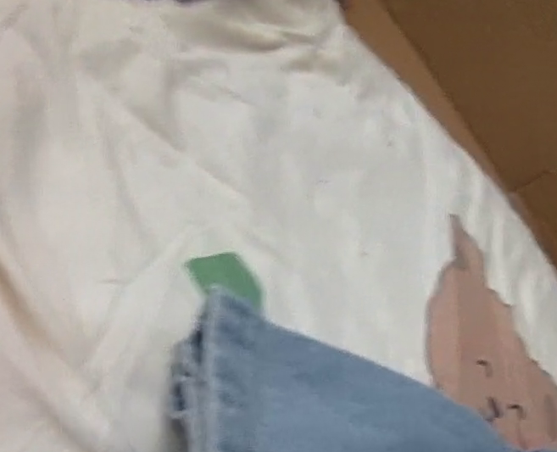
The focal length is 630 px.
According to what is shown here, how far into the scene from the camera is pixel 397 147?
0.42 metres

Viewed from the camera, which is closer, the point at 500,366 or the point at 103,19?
the point at 103,19

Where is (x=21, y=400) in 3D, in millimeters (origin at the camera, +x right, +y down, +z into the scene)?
(-85, 51, 185)

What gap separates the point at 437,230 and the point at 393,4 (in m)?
0.28

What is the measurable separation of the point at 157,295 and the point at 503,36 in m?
0.44

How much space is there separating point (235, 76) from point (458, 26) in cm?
31.6

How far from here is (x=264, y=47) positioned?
1.171ft

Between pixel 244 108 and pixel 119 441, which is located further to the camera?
pixel 244 108

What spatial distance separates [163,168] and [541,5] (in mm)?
414

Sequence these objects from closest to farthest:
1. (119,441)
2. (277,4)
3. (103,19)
(119,441) < (103,19) < (277,4)

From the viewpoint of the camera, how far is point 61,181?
0.23m

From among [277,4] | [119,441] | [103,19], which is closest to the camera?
[119,441]

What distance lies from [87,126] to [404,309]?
19.8 centimetres

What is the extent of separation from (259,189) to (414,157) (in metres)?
0.16

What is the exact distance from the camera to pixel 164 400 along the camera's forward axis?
0.738 ft

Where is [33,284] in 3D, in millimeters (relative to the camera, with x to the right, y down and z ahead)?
(-85, 16, 204)

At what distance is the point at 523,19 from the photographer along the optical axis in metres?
0.53

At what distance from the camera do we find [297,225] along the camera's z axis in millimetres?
317

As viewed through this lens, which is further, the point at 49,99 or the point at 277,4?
the point at 277,4

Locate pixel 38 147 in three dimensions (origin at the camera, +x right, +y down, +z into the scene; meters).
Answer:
(-0.094, -0.033, 0.231)

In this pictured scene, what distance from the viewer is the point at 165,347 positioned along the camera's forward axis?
0.24 meters

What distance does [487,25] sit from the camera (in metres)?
0.55

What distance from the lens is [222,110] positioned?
31.2cm
